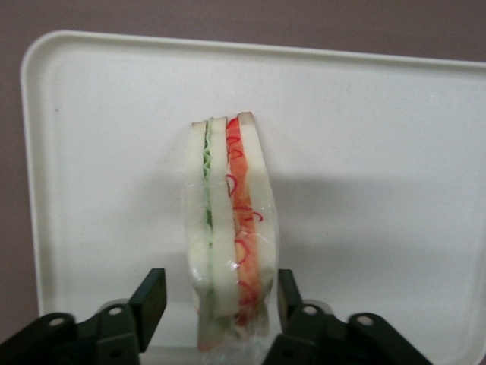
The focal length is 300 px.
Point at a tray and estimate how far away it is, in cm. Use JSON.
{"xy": [380, 152], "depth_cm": 23.0}
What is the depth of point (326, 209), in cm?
23.7
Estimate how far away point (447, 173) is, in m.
0.235
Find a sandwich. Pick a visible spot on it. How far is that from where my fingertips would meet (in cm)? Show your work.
Where the fingertips would meet: pixel (223, 280), depth ≈ 16.3 cm
Sandwich: pixel (228, 220), depth ≈ 15.2 cm
Ahead = object depth - fingertip depth = 15.2 - 16.3 = -1.1 cm
Right of the fingertips ≈ 0.4 cm
Down from the fingertips ≈ -3.5 cm
Total distance = √(ahead² + right² + down²) = √((-1.1)² + 0.4² + (-3.5)²) = 3.7 cm
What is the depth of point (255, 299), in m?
0.143
